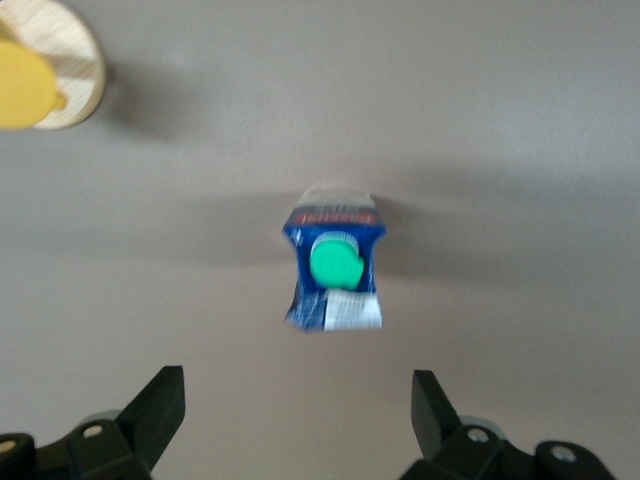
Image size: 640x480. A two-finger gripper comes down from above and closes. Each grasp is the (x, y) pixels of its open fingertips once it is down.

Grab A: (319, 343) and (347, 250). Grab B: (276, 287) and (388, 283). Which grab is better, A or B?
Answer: B

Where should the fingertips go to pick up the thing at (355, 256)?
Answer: [[282, 267], [387, 263]]

